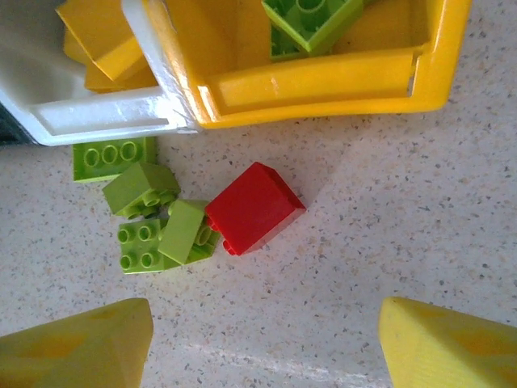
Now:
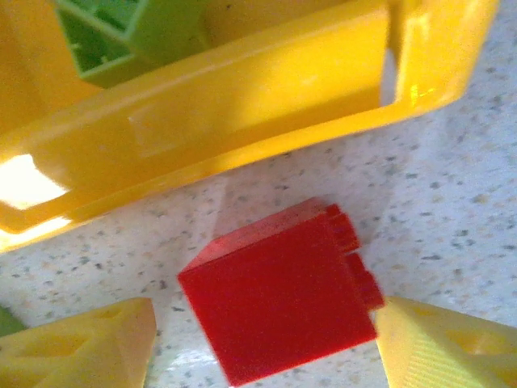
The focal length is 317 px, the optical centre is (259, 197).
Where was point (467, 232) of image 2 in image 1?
[450, 199]
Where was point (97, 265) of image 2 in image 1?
[230, 162]
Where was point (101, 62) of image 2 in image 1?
[281, 53]
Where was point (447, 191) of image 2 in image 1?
[444, 171]
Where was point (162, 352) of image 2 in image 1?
hidden
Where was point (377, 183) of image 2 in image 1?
[403, 155]
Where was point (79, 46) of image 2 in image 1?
[274, 44]
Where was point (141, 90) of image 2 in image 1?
[303, 64]
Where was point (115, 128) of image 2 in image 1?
[286, 77]
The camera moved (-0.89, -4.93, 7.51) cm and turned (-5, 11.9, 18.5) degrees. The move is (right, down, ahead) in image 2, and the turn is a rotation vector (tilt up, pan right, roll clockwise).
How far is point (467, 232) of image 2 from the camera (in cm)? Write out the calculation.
Same point in image 1: (450, 199)
Lens distortion: small
Without the rotation = (450, 199) rotated by (5, -11.9, -18.5) degrees = (359, 127)
Disparity in x = 359 - 467 = -108 px
Pixels from centre = 359 - 259 = 100 px
Depth = (focal length * move right - pixels from centre * move ahead) / disparity = (317 * (-0.89) - 100 * 7.51) / (-108) = (-282.13 - 751) / (-108) = -1033.13 / (-108) = 9.6 cm
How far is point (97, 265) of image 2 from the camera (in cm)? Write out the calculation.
Same point in image 1: (230, 162)
Lens distortion: small
Without the rotation = (230, 162) rotated by (5, -11.9, -18.5) degrees = (147, 155)
Disparity in y = 155 - 265 = -110 px
Pixels from centre = 155 - 197 = -42 px
Depth = (focal length * move down - pixels from centre * move ahead) / disparity = (317 * (-4.93) - (-42) * 7.51) / (-110) = (-1562.81 - (-315.42)) / (-110) = -1247.39 / (-110) = 11.3 cm
